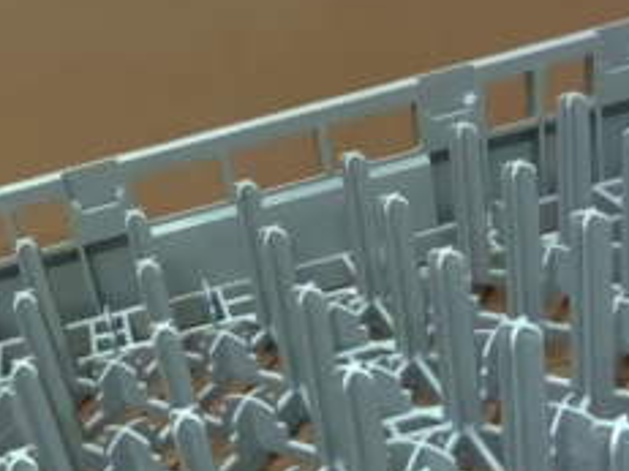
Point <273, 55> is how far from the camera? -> Around 58.8 cm.
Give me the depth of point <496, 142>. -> It's 48.9 cm away.
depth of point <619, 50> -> Estimated at 49.0 cm.
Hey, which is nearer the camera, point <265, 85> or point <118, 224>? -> Point <118, 224> is in front.
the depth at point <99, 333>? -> Estimated at 45.2 cm.
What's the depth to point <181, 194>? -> 52.3 cm or so.
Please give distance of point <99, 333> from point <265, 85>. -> approx 22.2 cm
